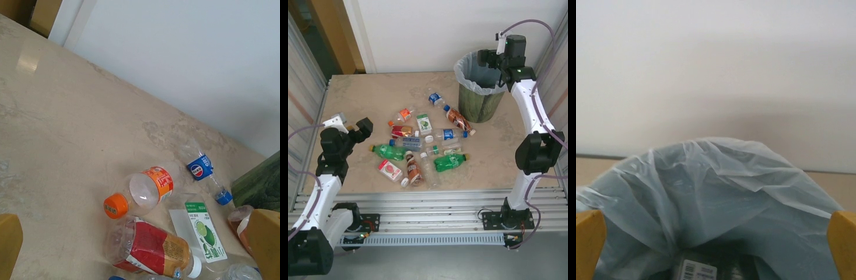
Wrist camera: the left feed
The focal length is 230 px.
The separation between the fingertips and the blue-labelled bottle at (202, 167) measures 412 mm.
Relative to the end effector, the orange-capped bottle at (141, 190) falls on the right.
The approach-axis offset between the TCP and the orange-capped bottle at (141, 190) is 194 mm.
